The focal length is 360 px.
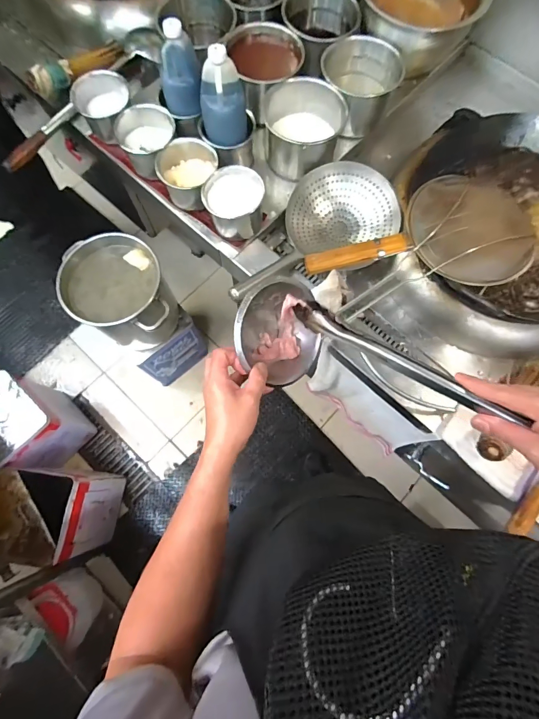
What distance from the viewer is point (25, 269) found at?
161.5 cm

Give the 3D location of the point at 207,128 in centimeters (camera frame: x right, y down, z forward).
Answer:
(-12.9, -48.2, 74.7)

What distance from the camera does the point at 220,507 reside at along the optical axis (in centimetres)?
39.9

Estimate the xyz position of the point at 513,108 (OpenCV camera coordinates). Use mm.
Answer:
(694, -715, 1022)

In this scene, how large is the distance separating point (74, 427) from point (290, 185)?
1.157m

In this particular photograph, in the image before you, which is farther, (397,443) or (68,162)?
(68,162)

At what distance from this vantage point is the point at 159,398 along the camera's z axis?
1.566 meters

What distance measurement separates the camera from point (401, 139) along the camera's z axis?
1234 mm

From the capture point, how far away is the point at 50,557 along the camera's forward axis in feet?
3.407

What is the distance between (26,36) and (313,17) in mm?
820

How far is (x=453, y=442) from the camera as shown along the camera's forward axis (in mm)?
670

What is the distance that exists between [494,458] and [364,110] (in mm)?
794

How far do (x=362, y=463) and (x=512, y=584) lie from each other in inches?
51.66

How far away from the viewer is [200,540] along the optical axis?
37.8 cm

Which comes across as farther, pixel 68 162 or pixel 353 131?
pixel 68 162

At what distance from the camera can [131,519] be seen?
1.427 m

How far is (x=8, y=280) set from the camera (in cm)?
162.3

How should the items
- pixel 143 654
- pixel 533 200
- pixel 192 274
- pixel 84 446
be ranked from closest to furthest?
pixel 143 654, pixel 533 200, pixel 84 446, pixel 192 274

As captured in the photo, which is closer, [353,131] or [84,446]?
[353,131]

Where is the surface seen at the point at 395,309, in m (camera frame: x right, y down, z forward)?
(0.295, -0.118, 0.840)

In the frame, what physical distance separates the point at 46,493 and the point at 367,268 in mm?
1087

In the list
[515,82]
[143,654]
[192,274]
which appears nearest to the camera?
[143,654]

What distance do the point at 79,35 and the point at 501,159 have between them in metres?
1.172
